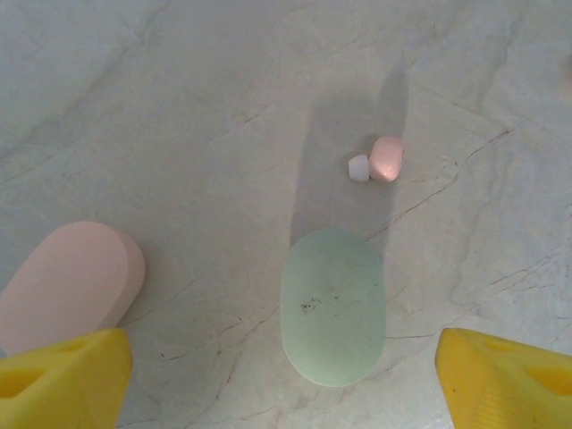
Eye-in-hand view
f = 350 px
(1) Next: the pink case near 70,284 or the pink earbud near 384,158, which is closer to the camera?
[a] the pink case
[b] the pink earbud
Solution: a
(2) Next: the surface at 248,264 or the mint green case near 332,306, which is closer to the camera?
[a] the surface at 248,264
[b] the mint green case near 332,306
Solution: b
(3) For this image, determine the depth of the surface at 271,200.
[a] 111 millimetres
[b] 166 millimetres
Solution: b
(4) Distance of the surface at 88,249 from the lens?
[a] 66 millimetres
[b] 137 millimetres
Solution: b
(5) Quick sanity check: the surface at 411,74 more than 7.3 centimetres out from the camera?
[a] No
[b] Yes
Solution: b
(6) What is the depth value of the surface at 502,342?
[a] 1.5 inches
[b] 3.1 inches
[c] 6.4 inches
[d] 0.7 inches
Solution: b
